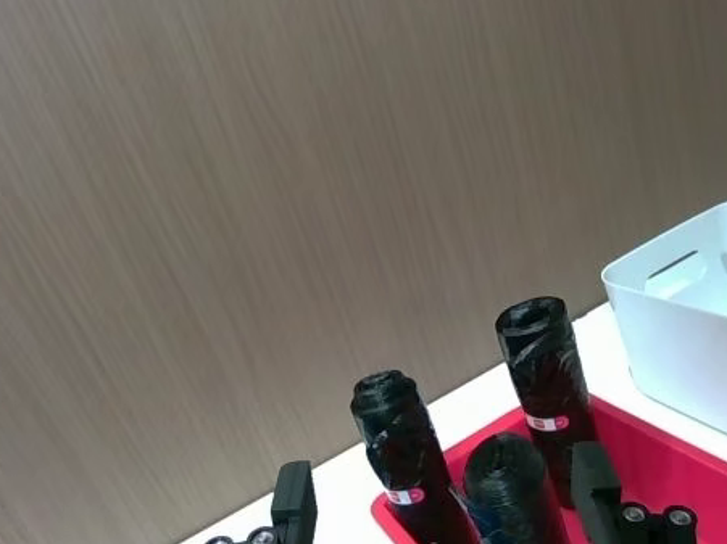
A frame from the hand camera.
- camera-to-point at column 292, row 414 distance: 23.2 inches.
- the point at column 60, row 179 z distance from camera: 19.0 inches.
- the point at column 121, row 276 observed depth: 20.2 inches.
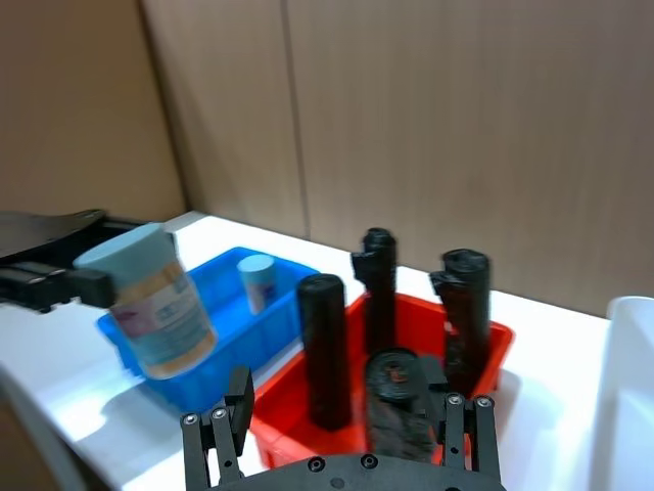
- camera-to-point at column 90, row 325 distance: 23.7 inches.
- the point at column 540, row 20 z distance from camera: 17.6 inches.
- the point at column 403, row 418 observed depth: 9.0 inches.
